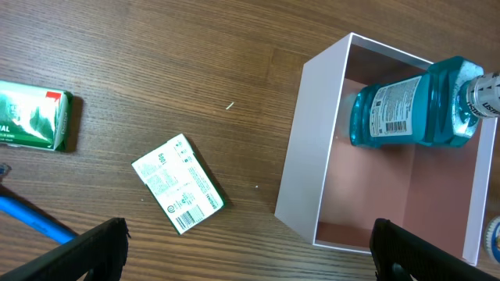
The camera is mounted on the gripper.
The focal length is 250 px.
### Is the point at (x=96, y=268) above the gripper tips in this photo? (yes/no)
No.

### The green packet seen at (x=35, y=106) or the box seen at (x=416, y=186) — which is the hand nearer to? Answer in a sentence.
It's the green packet that's closer.

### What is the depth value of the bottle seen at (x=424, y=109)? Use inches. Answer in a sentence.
It's 8.8 inches away.

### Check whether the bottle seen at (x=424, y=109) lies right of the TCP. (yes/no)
Yes

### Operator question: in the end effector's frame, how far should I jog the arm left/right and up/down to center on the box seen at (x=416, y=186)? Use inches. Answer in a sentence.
Shift 8.8 inches right and 5.2 inches down.

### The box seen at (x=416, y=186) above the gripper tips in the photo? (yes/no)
Yes.

